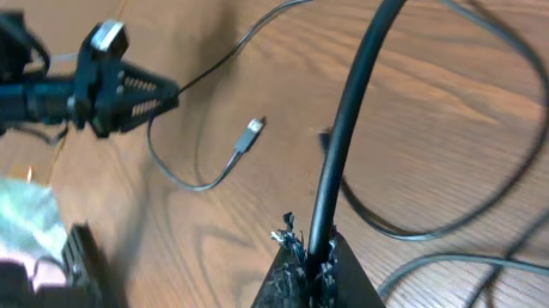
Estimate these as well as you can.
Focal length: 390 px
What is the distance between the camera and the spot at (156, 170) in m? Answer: 0.586 m
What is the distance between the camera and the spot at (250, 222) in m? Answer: 0.399 m
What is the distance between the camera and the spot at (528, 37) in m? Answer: 0.237 m
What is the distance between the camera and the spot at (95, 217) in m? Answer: 0.716 m
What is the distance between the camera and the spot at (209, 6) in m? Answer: 0.599 m
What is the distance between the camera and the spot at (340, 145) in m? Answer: 0.091 m
